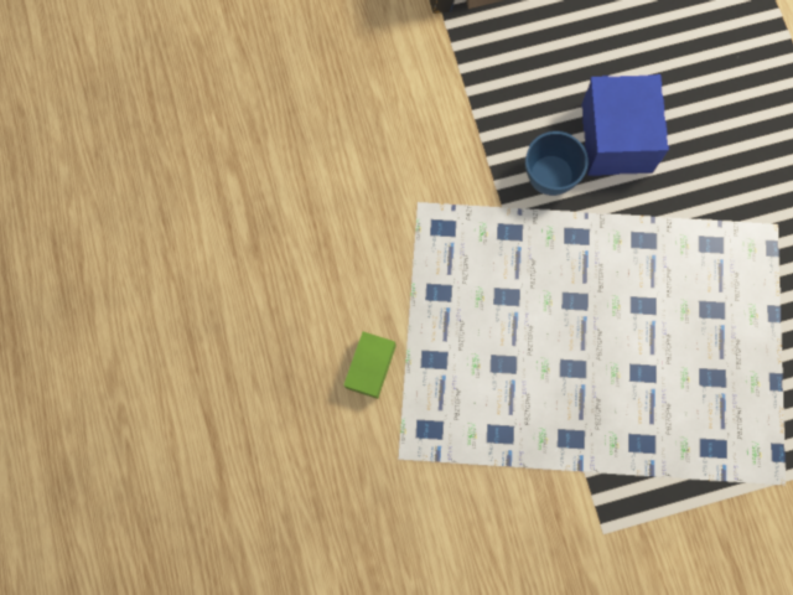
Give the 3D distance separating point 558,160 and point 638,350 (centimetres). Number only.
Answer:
17
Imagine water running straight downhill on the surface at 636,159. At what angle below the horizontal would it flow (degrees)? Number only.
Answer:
90
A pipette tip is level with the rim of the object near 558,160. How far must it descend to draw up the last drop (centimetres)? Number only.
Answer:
3
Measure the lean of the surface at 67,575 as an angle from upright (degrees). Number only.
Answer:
90
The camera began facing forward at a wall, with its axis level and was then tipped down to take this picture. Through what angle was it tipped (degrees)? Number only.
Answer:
76
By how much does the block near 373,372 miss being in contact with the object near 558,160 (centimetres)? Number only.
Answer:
17
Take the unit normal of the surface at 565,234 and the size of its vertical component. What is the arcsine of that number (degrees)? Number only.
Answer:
90
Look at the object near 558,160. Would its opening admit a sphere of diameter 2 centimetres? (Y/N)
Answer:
Y
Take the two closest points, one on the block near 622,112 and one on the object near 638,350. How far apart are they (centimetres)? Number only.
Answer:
3
